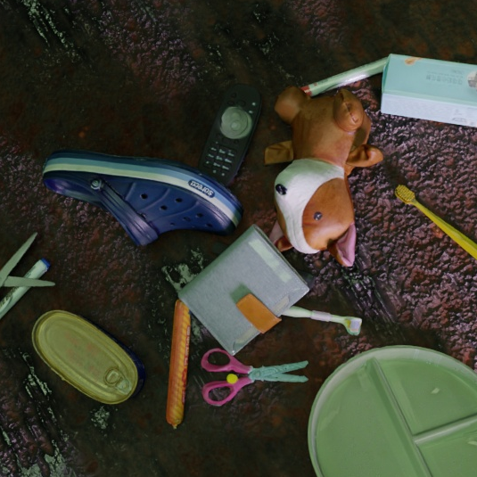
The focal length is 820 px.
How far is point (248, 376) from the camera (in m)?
0.98
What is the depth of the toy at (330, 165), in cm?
94.6
